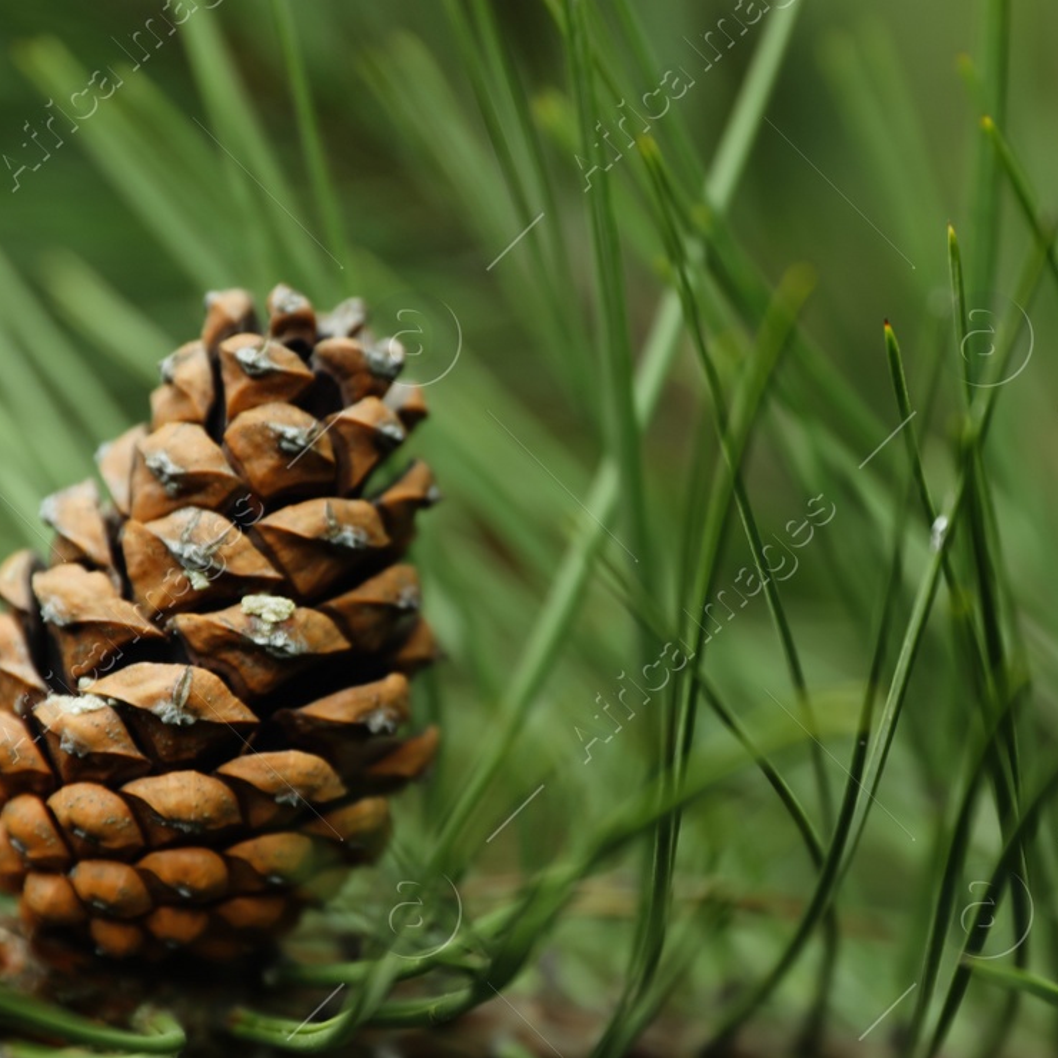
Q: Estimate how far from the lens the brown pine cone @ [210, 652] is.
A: ~0.147 m
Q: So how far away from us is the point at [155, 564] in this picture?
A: ~0.149 m
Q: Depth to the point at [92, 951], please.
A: ~0.154 m
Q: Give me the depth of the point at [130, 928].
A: ~0.150 m
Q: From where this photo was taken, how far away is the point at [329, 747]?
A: ~0.151 m
